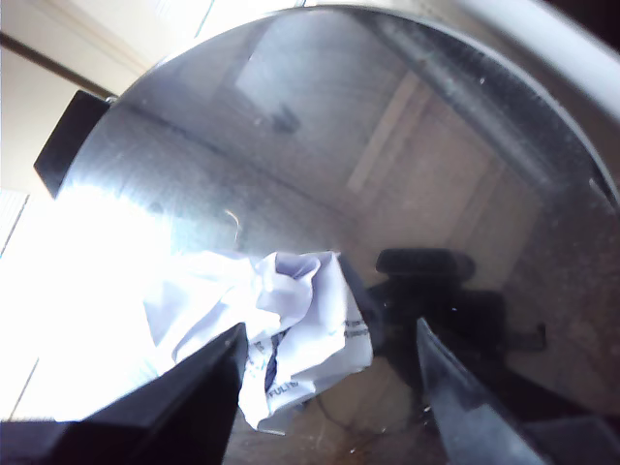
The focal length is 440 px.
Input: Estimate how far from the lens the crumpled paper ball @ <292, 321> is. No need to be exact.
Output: approx. 15 centimeters
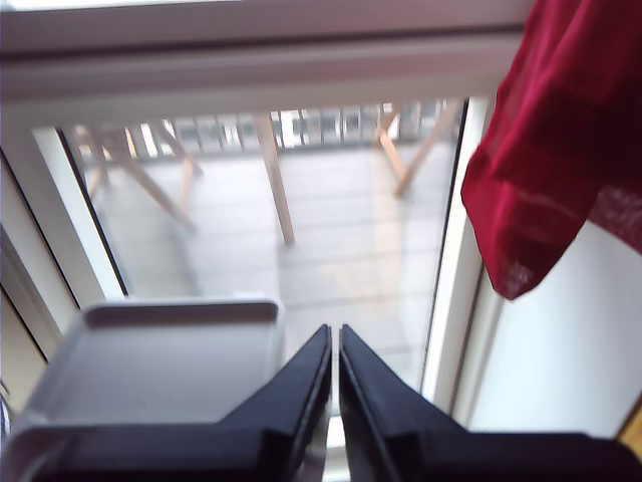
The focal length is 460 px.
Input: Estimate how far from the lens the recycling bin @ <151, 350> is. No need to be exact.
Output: approx. 52 centimeters
